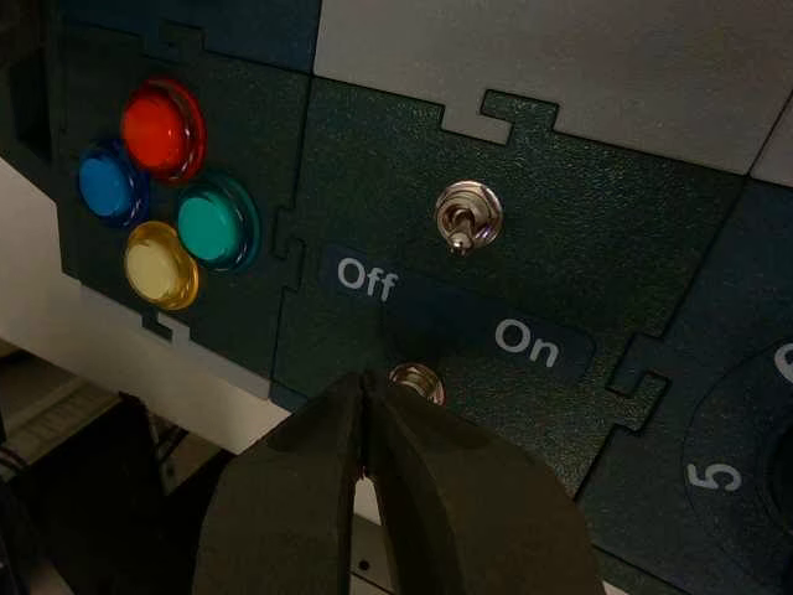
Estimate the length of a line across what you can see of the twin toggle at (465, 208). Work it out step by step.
Real span ≈ 1.7 cm
Edge pixels: (455, 182), (481, 246)
Span in pixels = √((481 - 455)² + (246 - 182)²) = 69 px
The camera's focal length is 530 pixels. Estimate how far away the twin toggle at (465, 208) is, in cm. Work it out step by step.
Depth = focal length × real span / span in pixels = 530 × 1.7 / 69 = 13.1 cm
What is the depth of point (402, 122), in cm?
13.5
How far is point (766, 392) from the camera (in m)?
0.113
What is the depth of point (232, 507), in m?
0.073
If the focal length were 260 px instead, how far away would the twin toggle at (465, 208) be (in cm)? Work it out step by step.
Depth = focal length × real span / span in pixels = 260 × 1.7 / 69 = 6.4 cm
